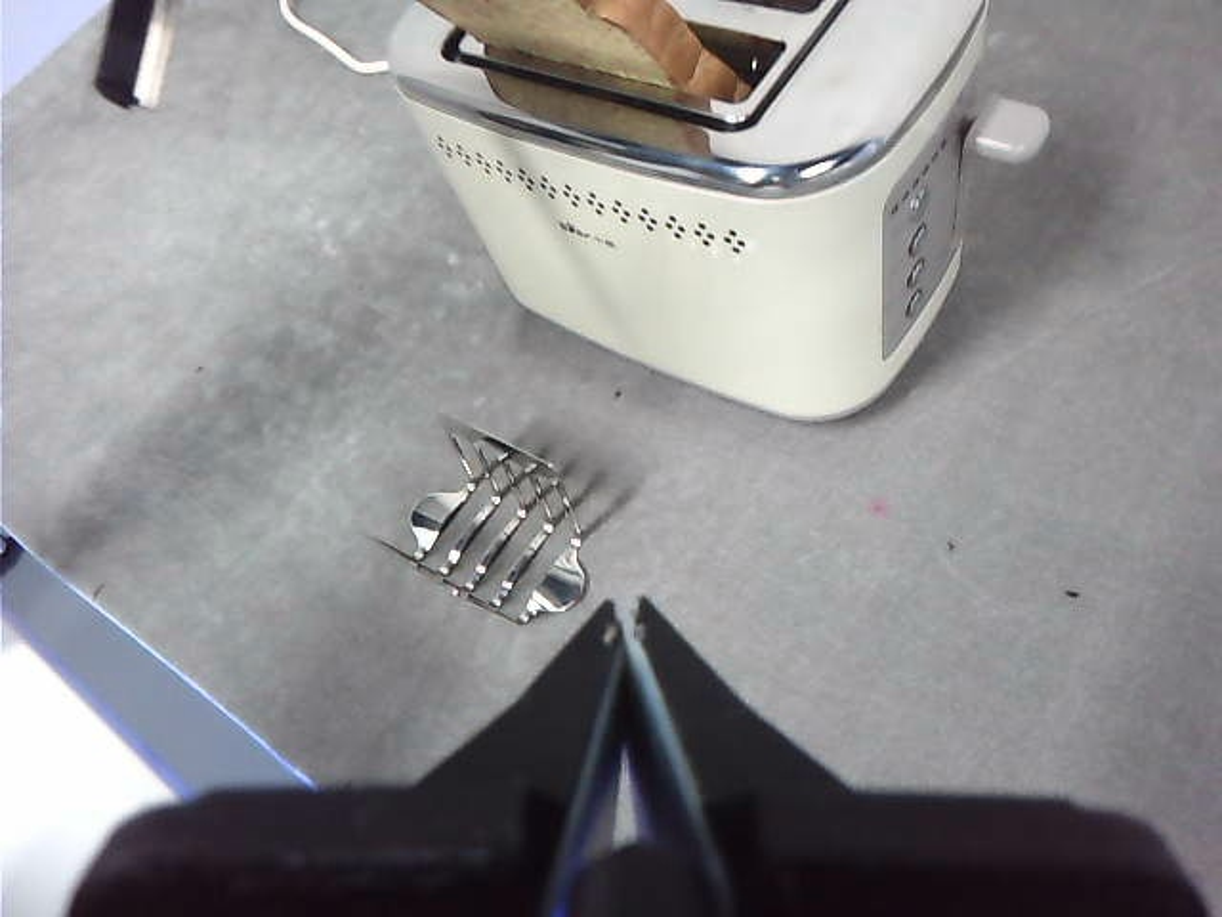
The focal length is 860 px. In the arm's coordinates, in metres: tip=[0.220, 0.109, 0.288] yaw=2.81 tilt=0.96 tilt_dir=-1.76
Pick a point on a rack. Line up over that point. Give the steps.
Rack: pixel (503, 528)
Where the gripper would land: (753, 898)
Error right in the image ≈ -0.122 m
Error up in the image ≈ 0.180 m
Image right, in the arm's axes = (cos(yaw), sin(yaw)) = (cos(2.81), sin(2.81)) = (-0.946, 0.326)
Image up, in the arm's axes = (-sin(yaw), cos(yaw)) = (-0.326, -0.946)
Move = error right * image right + error up * image up = -0.122 * (-0.946, 0.326) + 0.180 * (-0.326, -0.946) = (0.057, -0.210) m
Target = tip + move = (0.220, 0.109) + (0.057, -0.210) = (0.277, -0.101) m
Length of the move = sqrt(0.057^2 + (-0.210)^2) = 0.218 m
Already lined up (within 0.02 m)? 0.218 >= 0.02, so no
